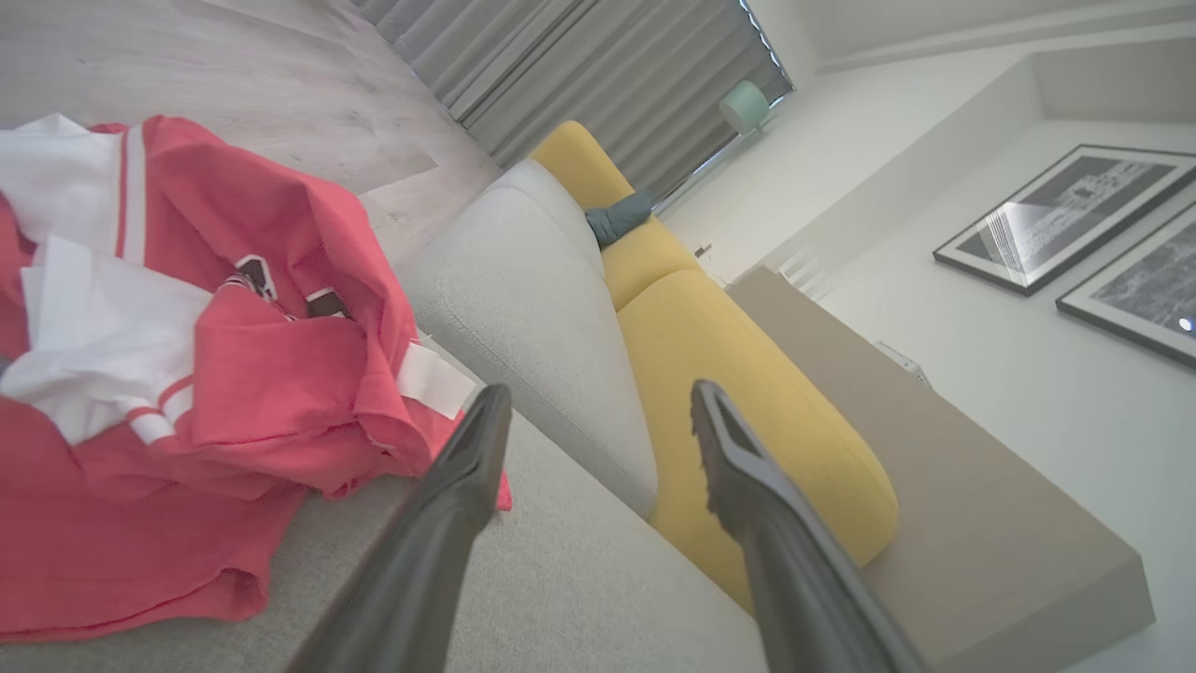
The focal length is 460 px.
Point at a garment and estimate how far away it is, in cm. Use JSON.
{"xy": [234, 373], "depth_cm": 15.8}
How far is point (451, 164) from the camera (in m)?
2.450
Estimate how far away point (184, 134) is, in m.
0.197
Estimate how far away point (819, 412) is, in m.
0.833
